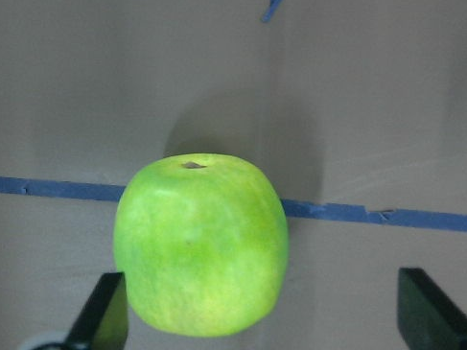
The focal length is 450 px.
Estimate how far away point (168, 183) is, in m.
0.19
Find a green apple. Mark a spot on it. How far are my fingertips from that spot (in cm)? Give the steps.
Where the fingertips would meet: pixel (259, 280), depth ≈ 16.0 cm
Green apple: pixel (201, 232), depth ≈ 17.6 cm
Forward = object depth - fingertip depth = 17.6 - 16.0 = 1.6 cm
Right of the fingertips ≈ -2.1 cm
Down from the fingertips ≈ -1.3 cm
Total distance = √(forward² + right² + down²) = √(1.6² + (-2.1)² + (-1.3)²) = 2.9 cm
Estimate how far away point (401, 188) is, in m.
0.23
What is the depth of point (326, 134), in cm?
23.3
